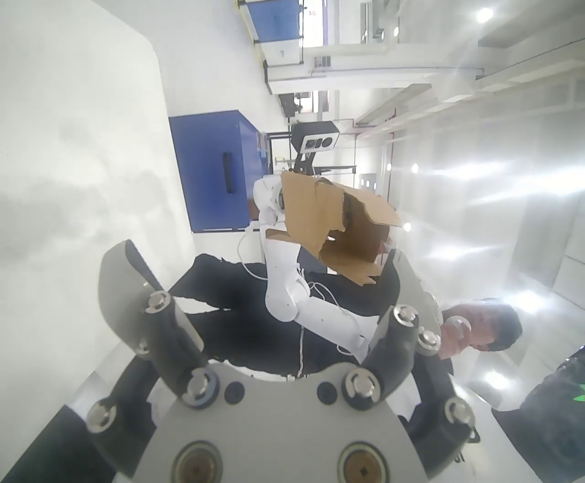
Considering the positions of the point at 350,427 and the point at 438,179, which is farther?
the point at 438,179

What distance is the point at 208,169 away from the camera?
753mm

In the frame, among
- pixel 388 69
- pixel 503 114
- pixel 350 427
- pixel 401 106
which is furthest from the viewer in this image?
pixel 401 106

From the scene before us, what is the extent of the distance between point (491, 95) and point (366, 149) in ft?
10.774

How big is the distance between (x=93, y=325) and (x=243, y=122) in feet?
2.420

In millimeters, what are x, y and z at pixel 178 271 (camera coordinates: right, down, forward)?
(-295, 83, 601)

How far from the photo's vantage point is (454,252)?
4.747 metres

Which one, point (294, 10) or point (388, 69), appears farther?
point (388, 69)

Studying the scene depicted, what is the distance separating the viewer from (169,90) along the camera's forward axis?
5.506 feet

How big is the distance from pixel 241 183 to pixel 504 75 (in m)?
5.011

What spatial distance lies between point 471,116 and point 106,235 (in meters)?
6.037

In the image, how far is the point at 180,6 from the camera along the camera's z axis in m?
1.756

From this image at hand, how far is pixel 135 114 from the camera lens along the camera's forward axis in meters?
0.450

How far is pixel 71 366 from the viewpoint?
11.69 inches

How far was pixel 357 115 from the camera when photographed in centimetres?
643.9

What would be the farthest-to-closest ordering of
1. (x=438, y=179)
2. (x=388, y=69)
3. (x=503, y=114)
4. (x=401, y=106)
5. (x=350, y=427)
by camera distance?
(x=401, y=106), (x=438, y=179), (x=388, y=69), (x=503, y=114), (x=350, y=427)

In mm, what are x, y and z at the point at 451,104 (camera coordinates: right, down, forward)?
(3580, -2937, 4413)

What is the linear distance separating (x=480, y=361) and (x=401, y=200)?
4233 millimetres

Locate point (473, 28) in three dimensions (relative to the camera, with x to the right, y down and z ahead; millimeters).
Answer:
(3209, -3615, 3221)

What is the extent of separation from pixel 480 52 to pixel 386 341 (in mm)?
5871

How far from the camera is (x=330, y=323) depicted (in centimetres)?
55.5

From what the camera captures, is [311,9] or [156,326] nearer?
[156,326]

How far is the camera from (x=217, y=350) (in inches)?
34.35
